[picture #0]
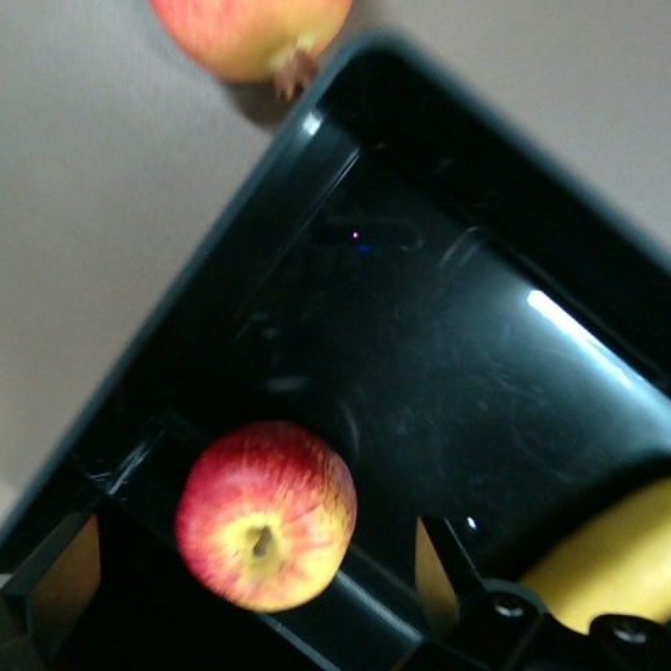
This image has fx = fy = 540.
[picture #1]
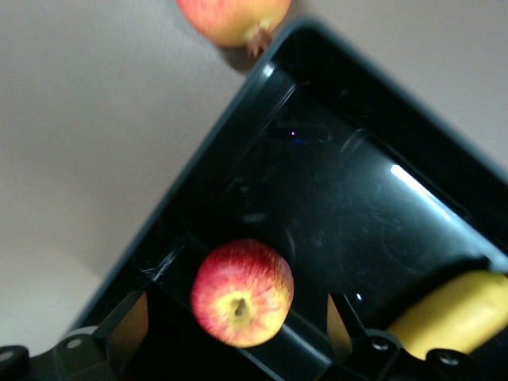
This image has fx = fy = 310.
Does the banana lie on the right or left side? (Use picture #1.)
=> right
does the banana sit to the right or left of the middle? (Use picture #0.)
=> right
